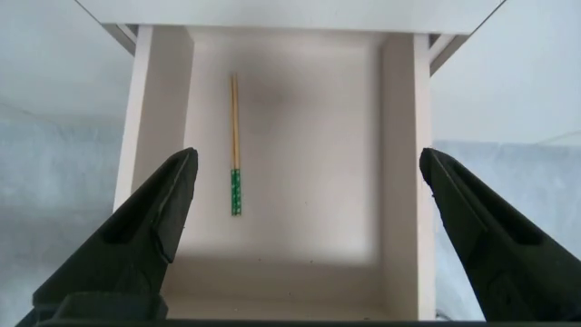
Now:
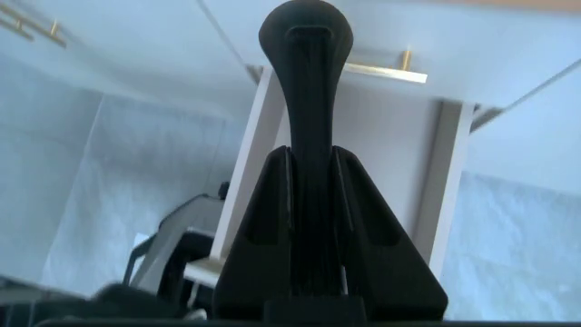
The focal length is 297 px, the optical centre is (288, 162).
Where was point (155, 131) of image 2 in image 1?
[35, 161]
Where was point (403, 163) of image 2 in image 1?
[347, 133]
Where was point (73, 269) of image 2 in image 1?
out of view
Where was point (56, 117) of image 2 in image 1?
out of view
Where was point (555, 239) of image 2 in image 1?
[503, 191]
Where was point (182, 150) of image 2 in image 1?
[77, 178]
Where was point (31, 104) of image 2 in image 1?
out of view
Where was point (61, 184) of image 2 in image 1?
out of view
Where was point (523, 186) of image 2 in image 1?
[465, 144]
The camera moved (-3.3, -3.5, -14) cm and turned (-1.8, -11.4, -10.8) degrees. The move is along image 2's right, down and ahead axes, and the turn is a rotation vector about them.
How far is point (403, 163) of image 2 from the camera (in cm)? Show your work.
Same point in image 1: (347, 133)
Lens distortion: small
Corrected for the turn = (347, 133) rotated by (1.8, 11.4, 10.8) degrees = (418, 140)
Disparity in y = 140 - 163 = -23 px
Pixels from centre = 140 - 162 = -22 px
Depth = (focal length * move down - pixels from centre * move ahead) / disparity = (297 * (-3.5) - (-22) * (-14)) / (-23) = (-1039.5 - 308) / (-23) = -1347.5 / (-23) = 58.6 cm
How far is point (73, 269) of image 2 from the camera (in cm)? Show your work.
Same point in image 1: out of view, so can't triangulate
Depth by eye: about 113.2 cm
